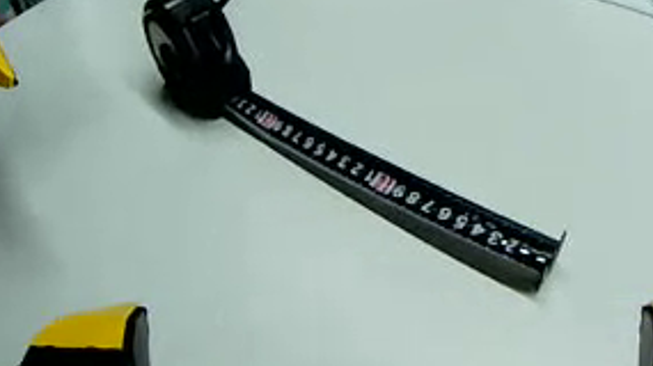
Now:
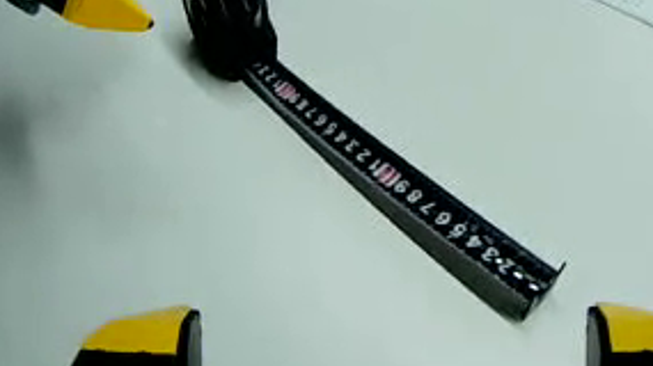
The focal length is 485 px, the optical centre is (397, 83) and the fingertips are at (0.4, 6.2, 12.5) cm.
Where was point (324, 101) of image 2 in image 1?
[308, 124]
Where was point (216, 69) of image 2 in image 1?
[194, 110]
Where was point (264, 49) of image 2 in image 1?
[239, 83]
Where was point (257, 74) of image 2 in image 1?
[237, 108]
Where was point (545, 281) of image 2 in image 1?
[550, 252]
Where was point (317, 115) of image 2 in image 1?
[304, 139]
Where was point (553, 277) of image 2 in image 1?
[556, 247]
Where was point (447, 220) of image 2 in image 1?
[449, 214]
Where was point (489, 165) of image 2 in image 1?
[470, 155]
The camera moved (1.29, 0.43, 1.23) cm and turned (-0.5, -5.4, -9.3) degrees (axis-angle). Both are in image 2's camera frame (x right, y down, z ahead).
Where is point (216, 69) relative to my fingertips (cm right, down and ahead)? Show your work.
In image 1: (194, 110)
Lens distortion: too large to triangulate
Depth ≈ 33.6 cm
Right of the camera ≈ -13.2 cm
Down from the camera ≈ -1.0 cm
From the fingertips = (right, down, depth) − fingertips = (-13.2, -1.0, 33.6) − (0.4, 6.2, 12.5) = (-13.6, -7.2, 21.1) cm
Between the fingers? no
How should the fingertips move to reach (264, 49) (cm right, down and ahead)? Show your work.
In image 1: (239, 83)
Lens distortion: too large to triangulate
Depth ≈ 32.7 cm
Right of the camera ≈ -9.2 cm
Down from the camera ≈ -2.4 cm
From the fingertips = (right, down, depth) − fingertips = (-9.2, -2.4, 32.7) − (0.4, 6.2, 12.5) = (-9.6, -8.6, 20.2) cm
Between the fingers? no
